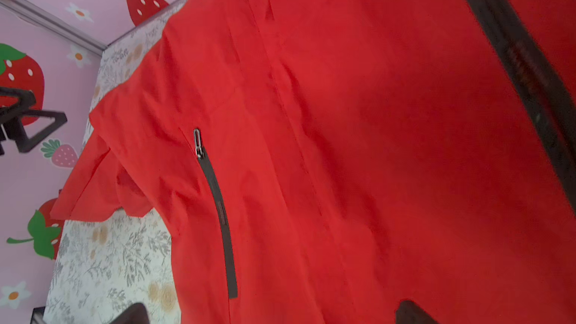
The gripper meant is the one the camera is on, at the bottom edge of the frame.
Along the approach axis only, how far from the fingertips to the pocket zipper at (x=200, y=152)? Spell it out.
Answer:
Twenty-five centimetres.
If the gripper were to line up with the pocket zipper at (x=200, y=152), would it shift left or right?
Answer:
Left.
